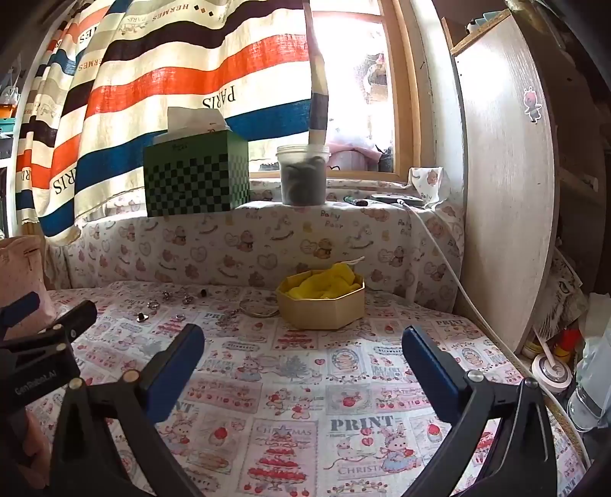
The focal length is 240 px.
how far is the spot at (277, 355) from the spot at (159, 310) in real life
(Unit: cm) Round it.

21 centimeters

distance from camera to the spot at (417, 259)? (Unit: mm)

359 millimeters

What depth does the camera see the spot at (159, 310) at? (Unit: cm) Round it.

31 centimeters

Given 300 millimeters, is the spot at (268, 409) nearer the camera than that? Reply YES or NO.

YES

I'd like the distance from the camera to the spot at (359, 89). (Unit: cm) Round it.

52 centimeters

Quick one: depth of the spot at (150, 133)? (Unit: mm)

326 millimeters

